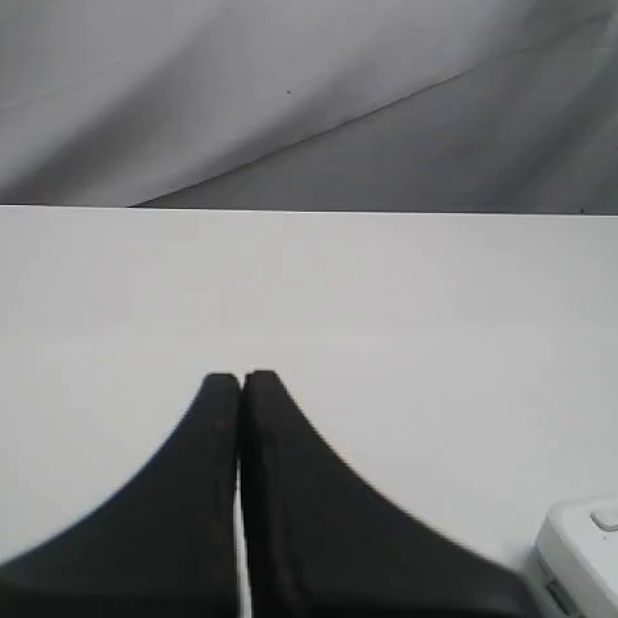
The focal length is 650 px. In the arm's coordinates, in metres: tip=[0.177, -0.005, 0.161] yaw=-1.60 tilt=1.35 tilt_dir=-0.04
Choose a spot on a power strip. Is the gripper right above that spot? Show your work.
Power strip: pixel (610, 556)
Going straight down, the gripper lands: below the picture
Gap right in the picture ≈ 0.172 m
Gap up in the picture ≈ 0.091 m
Picture right, in the arm's axes = (cos(yaw), sin(yaw)) = (cos(-1.60), sin(-1.60)) = (-0.029, -1.000)
Picture up, in the arm's axes = (-sin(yaw), cos(yaw)) = (1.000, -0.029)
Move = gap right × picture right + gap up × picture up = 0.172 × (-0.029, -1.000) + 0.091 × (1.000, -0.029) = (0.086, -0.175) m
Goal = tip + move = (0.177, -0.005) + (0.086, -0.175) = (0.263, -0.180) m
Distance to move = √(0.086² + (-0.175)²) = 0.195 m
Lined up (within 0.02 m)? 0.195 ≥ 0.02, so no
